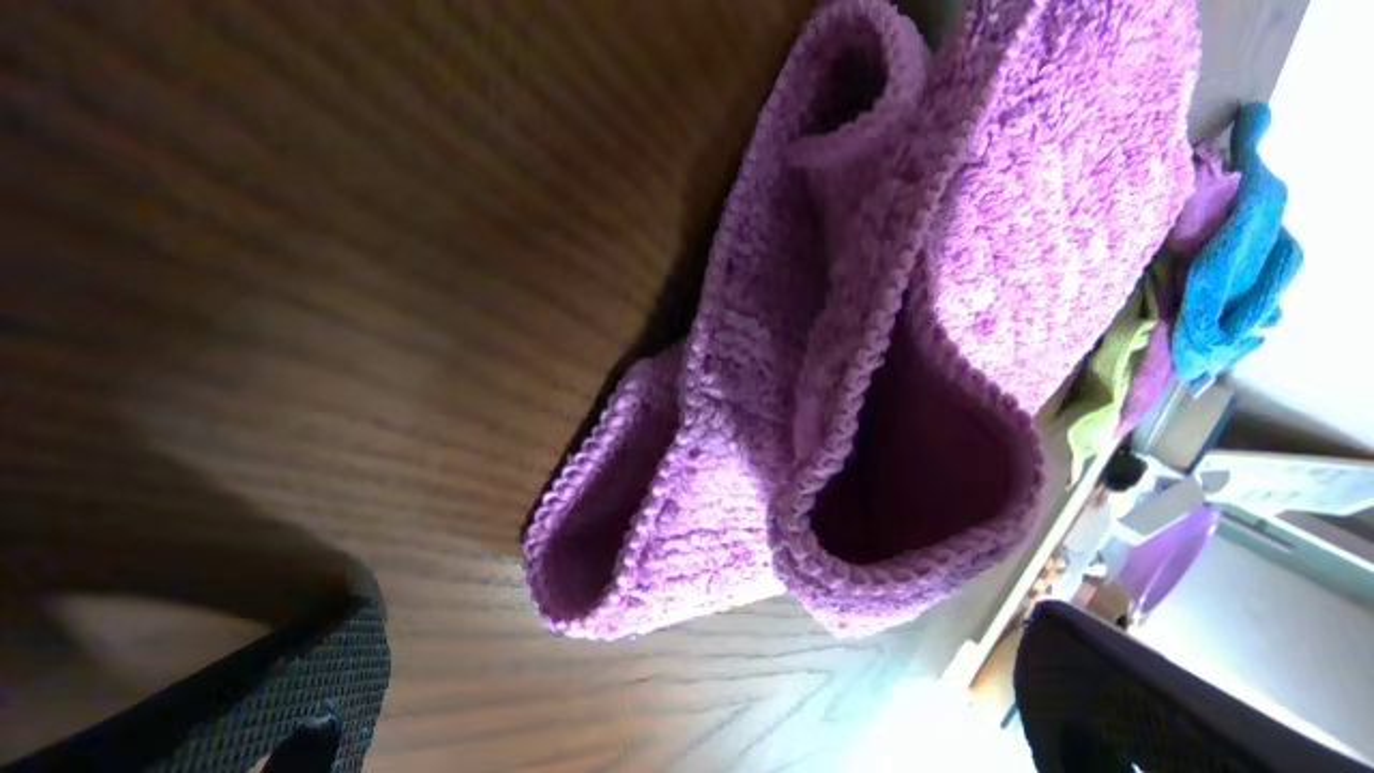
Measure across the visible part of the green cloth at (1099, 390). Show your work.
True size ≈ 13.1 cm
Edges: (1073, 461), (1140, 284)
Size in pixels = √((1140 - 1073)² + (461 - 284)²) = 189 px
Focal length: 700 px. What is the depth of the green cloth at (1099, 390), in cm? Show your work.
Distance = focal length × true size / size in pixels = 700 × 13.1 / 189 = 48.5 cm
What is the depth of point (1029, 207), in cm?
10.8
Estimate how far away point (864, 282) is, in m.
0.092
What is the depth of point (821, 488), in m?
0.090
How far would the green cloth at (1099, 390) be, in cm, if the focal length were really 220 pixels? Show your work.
Distance = focal length × true size / size in pixels = 220 × 13.1 / 189 = 15.2 cm
